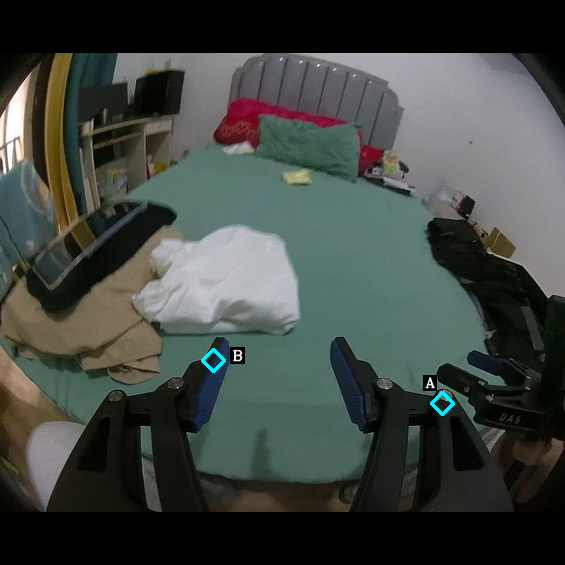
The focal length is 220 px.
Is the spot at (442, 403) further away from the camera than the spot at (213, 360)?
no
